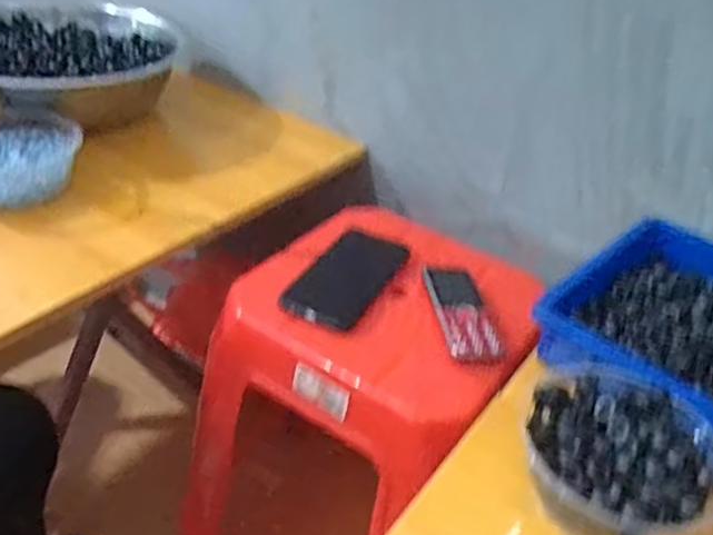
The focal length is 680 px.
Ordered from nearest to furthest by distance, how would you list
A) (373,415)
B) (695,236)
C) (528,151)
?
1. (373,415)
2. (695,236)
3. (528,151)

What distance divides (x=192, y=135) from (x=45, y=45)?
0.271 metres

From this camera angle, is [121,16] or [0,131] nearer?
[0,131]

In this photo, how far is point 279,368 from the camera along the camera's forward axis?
643 mm

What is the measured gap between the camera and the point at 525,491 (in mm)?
476

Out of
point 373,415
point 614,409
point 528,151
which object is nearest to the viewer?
point 614,409

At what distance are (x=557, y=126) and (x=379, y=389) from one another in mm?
361

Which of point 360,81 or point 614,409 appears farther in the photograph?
point 360,81

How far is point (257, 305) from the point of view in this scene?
66.4cm

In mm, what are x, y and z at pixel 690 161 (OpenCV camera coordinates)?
(334, -106, 690)

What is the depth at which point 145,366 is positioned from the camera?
4.015 ft

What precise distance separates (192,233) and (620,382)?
0.434 m

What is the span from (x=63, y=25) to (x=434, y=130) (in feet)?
1.823

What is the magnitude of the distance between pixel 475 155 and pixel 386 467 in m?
0.399

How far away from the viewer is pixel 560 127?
75.7 cm

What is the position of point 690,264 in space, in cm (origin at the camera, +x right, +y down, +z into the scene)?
(32.0, -0.3, 65.9)

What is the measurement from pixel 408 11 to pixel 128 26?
16.37 inches

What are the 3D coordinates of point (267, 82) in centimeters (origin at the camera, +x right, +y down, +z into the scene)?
(-12.6, -26.1, 96.8)

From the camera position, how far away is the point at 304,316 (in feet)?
2.119

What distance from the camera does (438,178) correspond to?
864 mm

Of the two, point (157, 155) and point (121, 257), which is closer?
point (121, 257)

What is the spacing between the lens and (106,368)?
1180mm

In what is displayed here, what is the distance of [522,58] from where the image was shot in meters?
0.762
